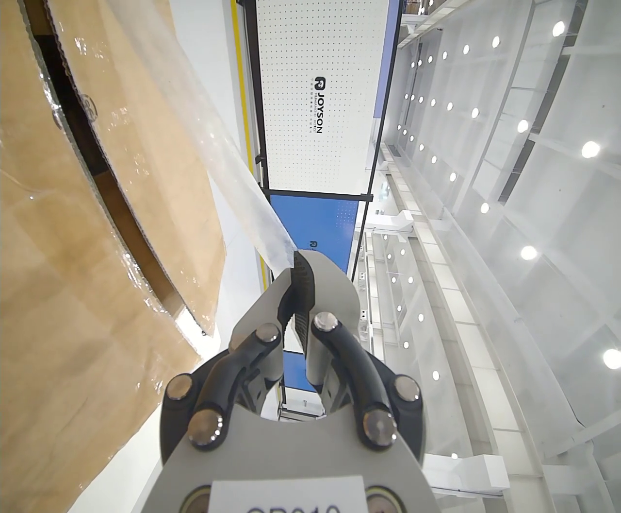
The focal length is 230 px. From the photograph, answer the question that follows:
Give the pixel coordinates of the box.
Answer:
[73,252]

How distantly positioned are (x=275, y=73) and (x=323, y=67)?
38.6cm

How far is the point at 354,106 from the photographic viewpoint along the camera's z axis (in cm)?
187.6

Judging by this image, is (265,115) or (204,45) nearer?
(204,45)

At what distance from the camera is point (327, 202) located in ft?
7.928

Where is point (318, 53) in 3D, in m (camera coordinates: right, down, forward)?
(0.120, -1.553, 1.694)

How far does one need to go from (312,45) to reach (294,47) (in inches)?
5.46

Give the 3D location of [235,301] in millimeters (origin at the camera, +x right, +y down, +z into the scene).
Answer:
(-636, 407, 2219)

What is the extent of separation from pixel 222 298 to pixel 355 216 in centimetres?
149.5

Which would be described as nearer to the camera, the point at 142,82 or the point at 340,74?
the point at 142,82

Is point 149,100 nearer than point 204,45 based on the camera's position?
Yes

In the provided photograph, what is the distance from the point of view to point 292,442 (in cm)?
6.1

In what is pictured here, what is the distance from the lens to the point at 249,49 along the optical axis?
1756mm

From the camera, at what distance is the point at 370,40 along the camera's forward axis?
158.6 cm

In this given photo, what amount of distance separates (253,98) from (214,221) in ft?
7.296

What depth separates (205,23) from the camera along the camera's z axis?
4.221 ft

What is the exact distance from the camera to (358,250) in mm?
2649

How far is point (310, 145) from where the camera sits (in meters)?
2.122
